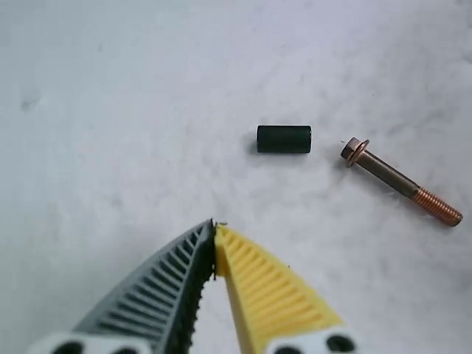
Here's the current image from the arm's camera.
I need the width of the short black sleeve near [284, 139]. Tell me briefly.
Around 0.6 inches, I'd say.
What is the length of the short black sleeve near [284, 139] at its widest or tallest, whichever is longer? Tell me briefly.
1.3 inches or so.
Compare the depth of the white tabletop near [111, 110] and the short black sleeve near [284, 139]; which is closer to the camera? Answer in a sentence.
The short black sleeve is nearer the lens.
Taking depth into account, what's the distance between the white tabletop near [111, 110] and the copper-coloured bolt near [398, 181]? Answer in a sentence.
They're about 7.4 inches apart.
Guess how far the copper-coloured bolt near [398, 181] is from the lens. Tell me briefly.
Roughly 7.4 inches from the viewpoint.
